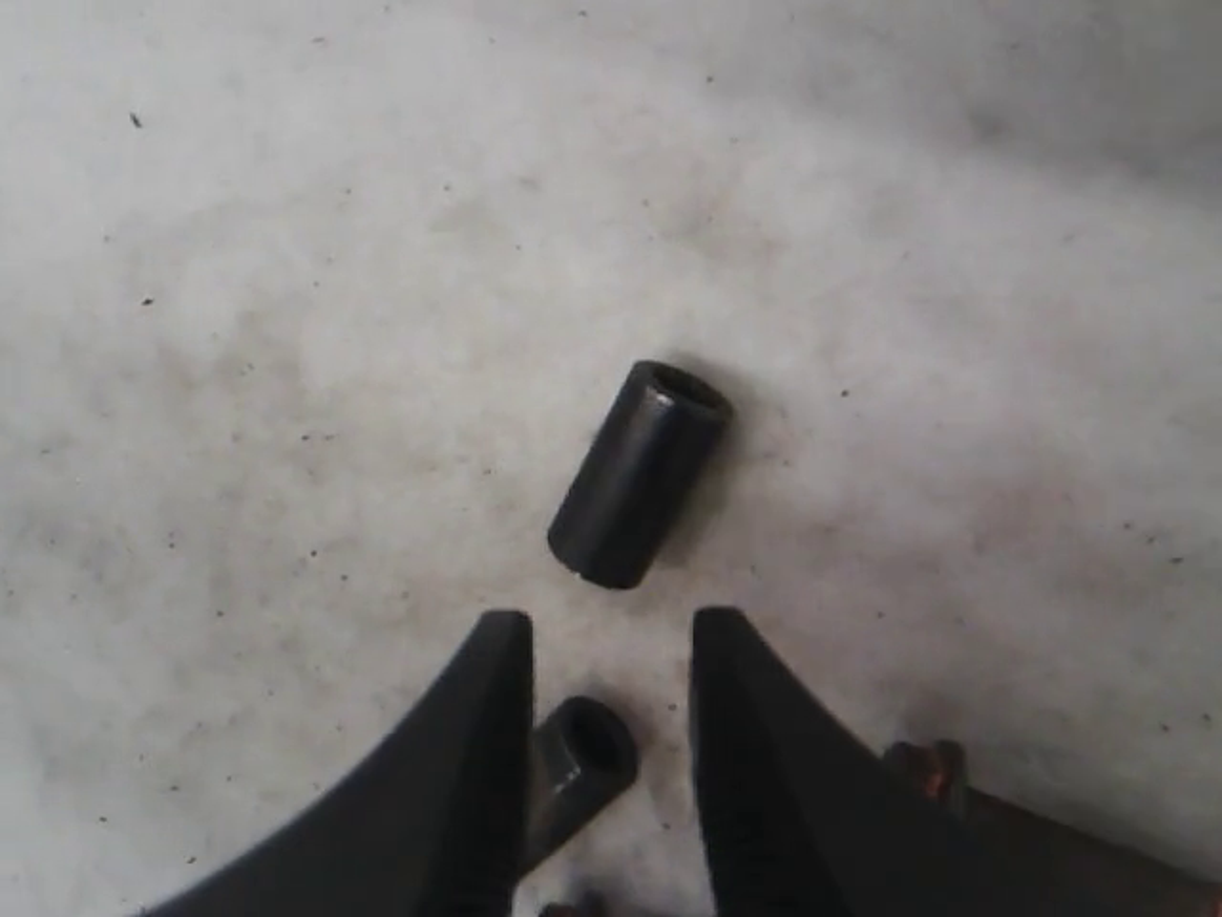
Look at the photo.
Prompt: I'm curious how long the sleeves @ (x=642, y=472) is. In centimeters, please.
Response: My estimate is 3.7 centimeters.

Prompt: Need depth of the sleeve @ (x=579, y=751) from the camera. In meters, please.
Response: 0.156 meters or so.

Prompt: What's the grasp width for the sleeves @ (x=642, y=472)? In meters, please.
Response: About 0.017 meters, judging by the image.

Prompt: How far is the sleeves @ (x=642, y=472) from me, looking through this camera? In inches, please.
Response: Roughly 5.6 inches from the viewpoint.

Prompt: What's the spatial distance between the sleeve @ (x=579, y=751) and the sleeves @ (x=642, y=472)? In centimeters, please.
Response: Around 5.0 centimeters, point to point.

